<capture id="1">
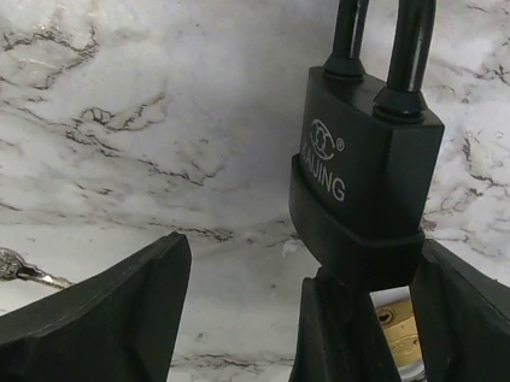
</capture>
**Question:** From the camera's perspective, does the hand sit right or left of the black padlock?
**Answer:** Left

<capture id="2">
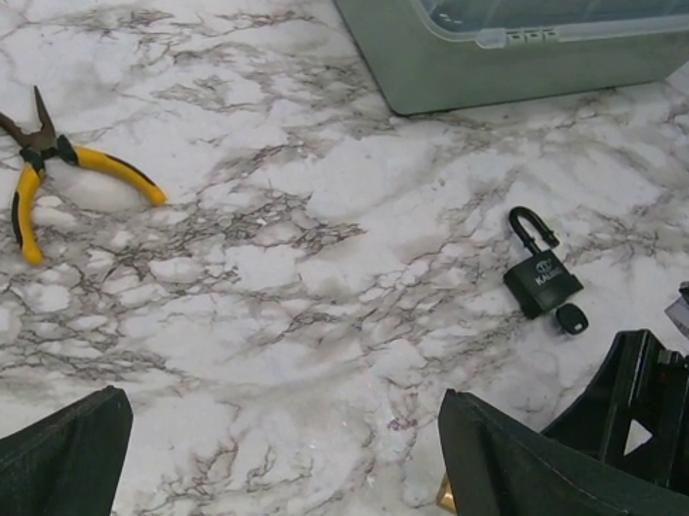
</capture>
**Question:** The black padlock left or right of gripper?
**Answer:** Right

